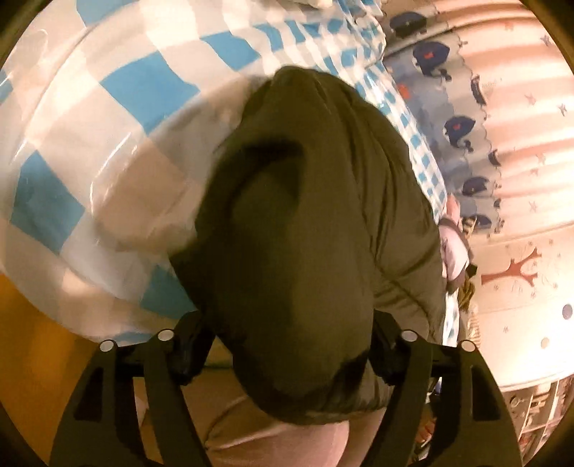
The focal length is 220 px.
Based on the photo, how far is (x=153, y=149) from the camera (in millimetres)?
98

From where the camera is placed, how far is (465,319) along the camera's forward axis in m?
1.044

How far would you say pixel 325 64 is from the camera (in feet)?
1.183

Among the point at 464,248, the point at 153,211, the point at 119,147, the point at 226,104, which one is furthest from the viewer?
the point at 464,248

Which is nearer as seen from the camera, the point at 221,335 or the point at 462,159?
the point at 221,335

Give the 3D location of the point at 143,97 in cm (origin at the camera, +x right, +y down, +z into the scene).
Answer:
(-8.0, -7.7, 8.8)

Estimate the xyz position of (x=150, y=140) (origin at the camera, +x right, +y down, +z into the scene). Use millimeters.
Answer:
(-73, -51, 96)

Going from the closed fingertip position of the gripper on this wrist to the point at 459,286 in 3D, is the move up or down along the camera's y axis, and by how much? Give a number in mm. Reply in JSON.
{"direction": "down", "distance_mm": 211}

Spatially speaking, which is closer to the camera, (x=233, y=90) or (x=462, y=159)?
(x=233, y=90)

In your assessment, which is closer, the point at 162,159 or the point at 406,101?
the point at 162,159

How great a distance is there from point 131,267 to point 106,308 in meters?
0.027

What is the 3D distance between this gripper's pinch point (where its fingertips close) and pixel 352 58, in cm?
64.9

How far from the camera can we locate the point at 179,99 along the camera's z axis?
107mm

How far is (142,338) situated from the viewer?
93 mm

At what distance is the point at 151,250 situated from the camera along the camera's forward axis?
103 millimetres

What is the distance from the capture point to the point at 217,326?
3.28 inches

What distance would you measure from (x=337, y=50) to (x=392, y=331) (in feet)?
1.945

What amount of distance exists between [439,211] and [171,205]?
3.731 ft

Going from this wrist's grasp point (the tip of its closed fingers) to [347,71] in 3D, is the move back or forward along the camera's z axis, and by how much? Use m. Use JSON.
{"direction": "forward", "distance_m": 0.318}

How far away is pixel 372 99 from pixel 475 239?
1.591m

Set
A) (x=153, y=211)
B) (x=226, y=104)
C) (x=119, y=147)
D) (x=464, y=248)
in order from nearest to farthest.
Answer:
(x=119, y=147)
(x=153, y=211)
(x=226, y=104)
(x=464, y=248)

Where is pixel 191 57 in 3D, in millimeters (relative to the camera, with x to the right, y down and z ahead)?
(-69, -129, 112)

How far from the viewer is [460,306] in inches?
44.50

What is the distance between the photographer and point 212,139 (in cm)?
13.0

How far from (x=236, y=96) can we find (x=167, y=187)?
92 mm

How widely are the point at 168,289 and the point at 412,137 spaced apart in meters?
0.937

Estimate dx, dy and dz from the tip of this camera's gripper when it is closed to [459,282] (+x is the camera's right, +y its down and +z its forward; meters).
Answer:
(0.812, 0.195, 0.642)
